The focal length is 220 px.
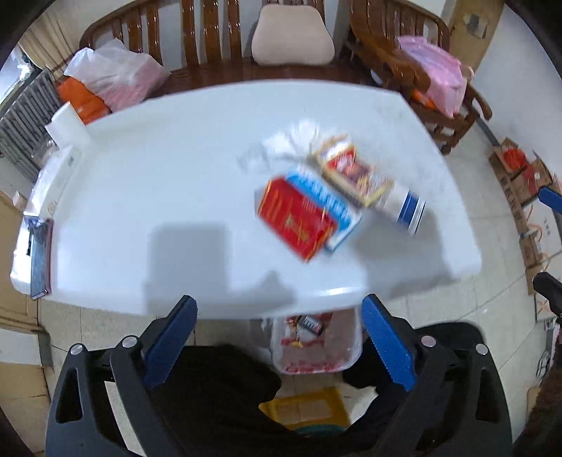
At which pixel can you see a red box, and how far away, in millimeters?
(297, 217), 226 millimeters

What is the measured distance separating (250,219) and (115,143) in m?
0.370

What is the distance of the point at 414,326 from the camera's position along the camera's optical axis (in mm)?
707

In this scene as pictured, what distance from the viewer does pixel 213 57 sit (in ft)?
2.736

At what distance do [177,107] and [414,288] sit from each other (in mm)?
552

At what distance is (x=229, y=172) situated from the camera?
0.302 m

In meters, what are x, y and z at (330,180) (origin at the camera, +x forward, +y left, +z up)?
(0.291, -0.073, 0.080)

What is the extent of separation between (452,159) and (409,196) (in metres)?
1.401

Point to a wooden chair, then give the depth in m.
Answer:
(419, 78), 0.537 m

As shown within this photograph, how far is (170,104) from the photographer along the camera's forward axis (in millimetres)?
378

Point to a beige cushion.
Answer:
(292, 36)

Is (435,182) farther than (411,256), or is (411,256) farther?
(435,182)

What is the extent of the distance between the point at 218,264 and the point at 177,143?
0.239 m

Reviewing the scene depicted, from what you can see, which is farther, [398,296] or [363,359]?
[363,359]

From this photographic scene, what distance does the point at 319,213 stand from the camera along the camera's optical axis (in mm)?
218

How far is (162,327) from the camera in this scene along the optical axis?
77mm

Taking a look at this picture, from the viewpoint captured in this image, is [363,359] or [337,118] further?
[363,359]

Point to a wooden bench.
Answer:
(218, 39)

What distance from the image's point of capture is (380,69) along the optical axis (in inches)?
25.61

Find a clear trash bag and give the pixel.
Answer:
(315,344)

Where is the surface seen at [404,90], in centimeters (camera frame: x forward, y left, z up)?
(64.7, -53.8, 63.2)

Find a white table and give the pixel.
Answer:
[175,183]

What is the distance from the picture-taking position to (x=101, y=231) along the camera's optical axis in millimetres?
262
